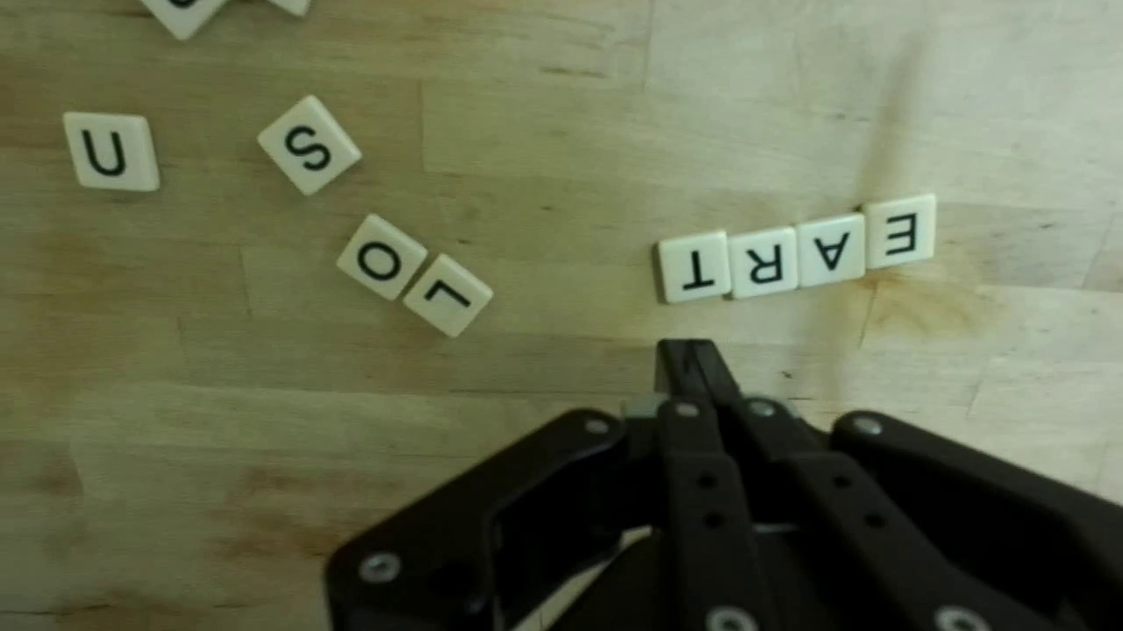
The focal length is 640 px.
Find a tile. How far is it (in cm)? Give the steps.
Pixel: (305, 143)
Opposite edges: (281, 168), (338, 123)
Size in pixels = √((338 - 281)² + (168 - 123)²) = 73 px
Physical size ≈ 1.9 cm
Distance = focal length × physical size / size in pixels = 640 × 1.9 / 73 = 16.7 cm
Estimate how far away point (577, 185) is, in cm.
17.2
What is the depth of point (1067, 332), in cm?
19.5
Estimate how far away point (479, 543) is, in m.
0.09
